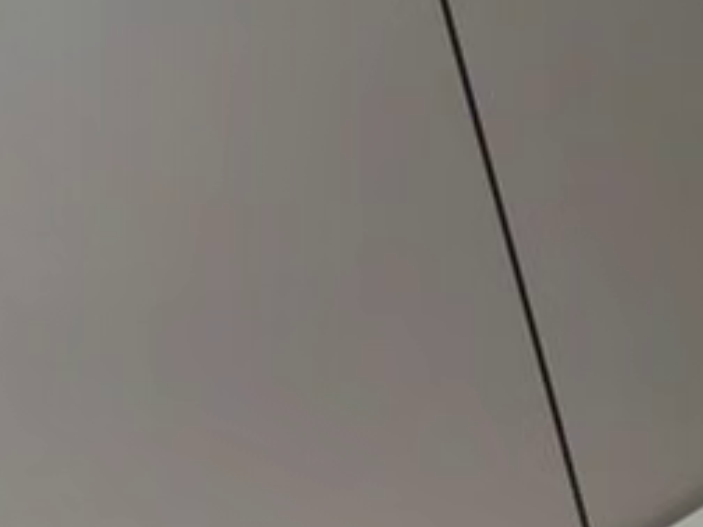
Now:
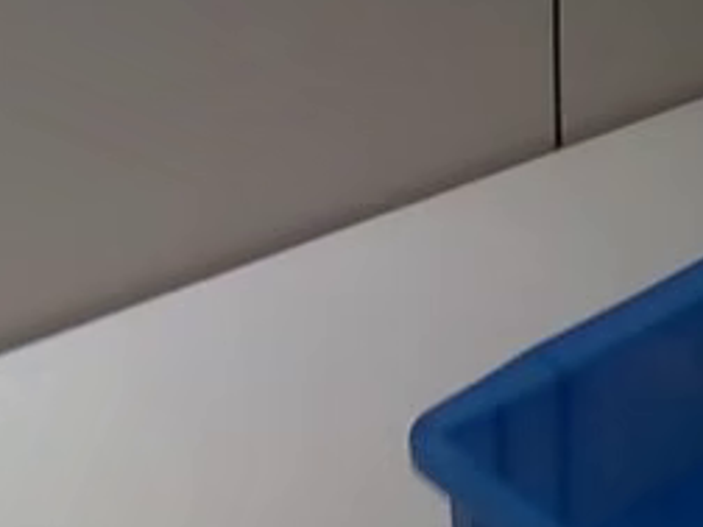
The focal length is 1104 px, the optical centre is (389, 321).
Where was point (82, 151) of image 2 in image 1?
out of view
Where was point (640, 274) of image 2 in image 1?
out of view
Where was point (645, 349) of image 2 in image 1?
out of view
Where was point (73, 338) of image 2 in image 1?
out of view
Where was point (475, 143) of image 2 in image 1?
out of view
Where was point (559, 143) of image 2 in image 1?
out of view
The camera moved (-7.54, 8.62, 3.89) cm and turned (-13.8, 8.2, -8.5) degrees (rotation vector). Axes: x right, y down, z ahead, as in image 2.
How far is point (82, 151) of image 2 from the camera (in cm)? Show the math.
In image 1: out of view, so can't triangulate
Depth ≈ 45.7 cm
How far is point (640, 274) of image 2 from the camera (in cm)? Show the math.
In image 1: out of view, so can't triangulate
Depth ≈ 47.5 cm
